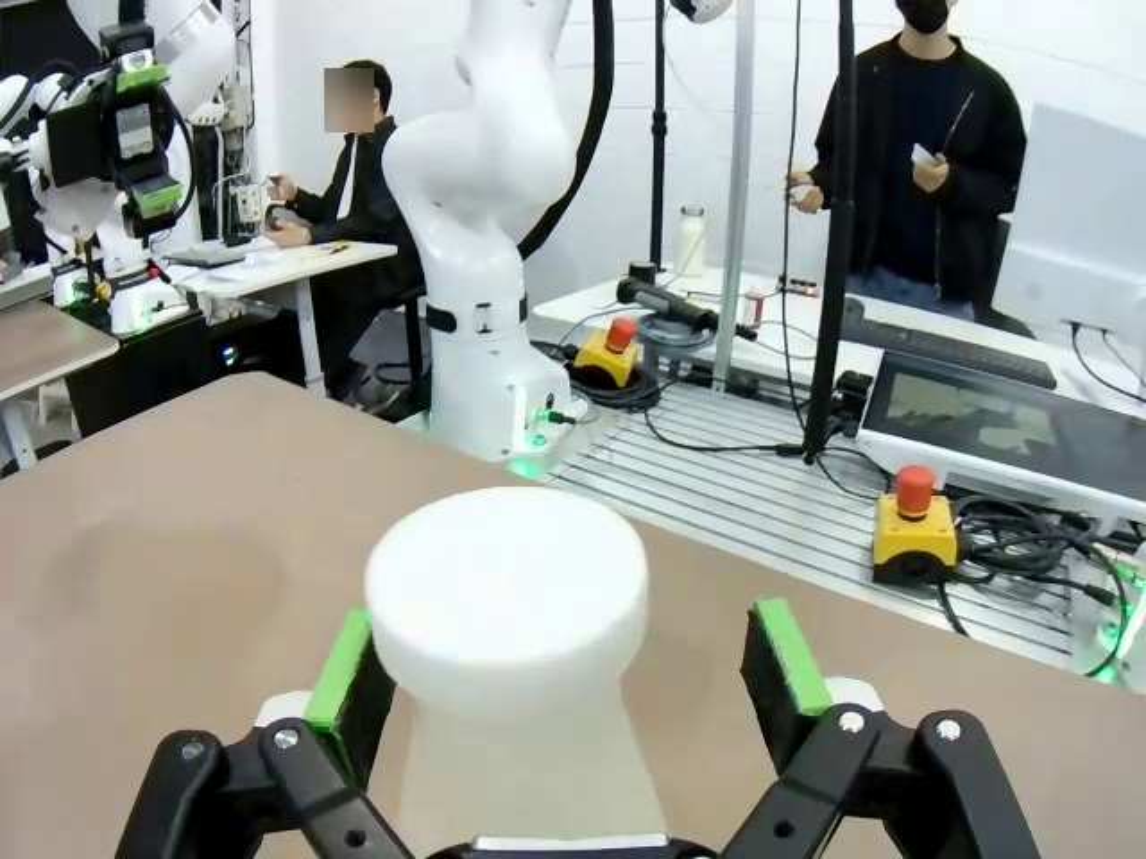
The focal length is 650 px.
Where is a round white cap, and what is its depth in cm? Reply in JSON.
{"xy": [507, 595], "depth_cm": 10.8}
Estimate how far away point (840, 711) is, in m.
0.098
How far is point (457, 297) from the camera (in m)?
0.674
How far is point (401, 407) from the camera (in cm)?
247.3
